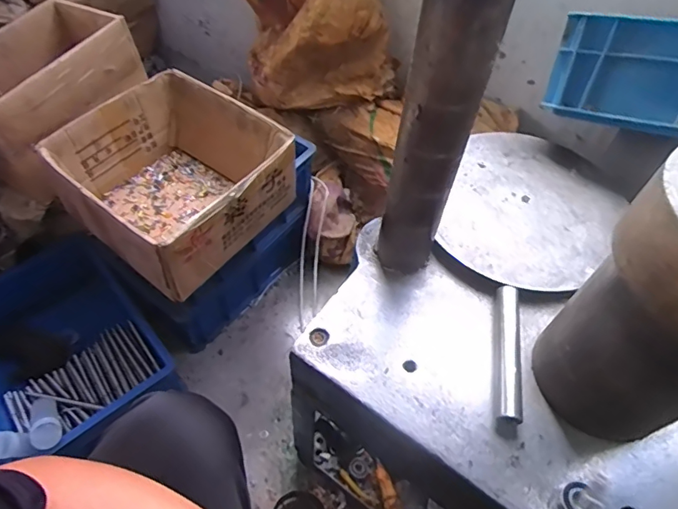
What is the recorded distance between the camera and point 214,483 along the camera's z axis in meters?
0.445

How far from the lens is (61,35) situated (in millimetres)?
872

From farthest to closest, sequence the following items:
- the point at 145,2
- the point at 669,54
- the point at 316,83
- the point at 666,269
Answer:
the point at 145,2, the point at 316,83, the point at 669,54, the point at 666,269

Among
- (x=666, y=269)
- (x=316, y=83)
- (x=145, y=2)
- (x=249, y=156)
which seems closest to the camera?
(x=666, y=269)

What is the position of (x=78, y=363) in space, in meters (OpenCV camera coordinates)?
(-0.510, 0.213, 0.894)

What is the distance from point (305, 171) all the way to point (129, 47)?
40.0 cm

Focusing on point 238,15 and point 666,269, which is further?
point 238,15

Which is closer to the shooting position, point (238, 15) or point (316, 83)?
point (316, 83)

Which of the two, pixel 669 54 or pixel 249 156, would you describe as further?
pixel 249 156

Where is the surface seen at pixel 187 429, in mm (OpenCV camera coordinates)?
(-147, 169, 449)

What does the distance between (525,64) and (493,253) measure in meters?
0.598

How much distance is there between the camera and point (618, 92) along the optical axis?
61.8cm

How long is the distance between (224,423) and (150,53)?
1454 mm

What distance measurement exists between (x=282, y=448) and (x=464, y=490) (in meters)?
0.325

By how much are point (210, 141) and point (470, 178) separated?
482mm

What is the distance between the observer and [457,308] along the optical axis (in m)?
0.561

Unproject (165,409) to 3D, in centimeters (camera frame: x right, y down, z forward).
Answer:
(-16.9, 15.2, 45.3)

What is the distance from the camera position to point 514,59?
1.008 meters

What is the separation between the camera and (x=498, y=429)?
0.471 m

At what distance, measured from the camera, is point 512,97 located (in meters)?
1.051

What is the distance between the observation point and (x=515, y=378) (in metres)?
0.488

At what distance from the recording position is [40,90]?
73.5cm

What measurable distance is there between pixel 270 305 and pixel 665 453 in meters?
0.739
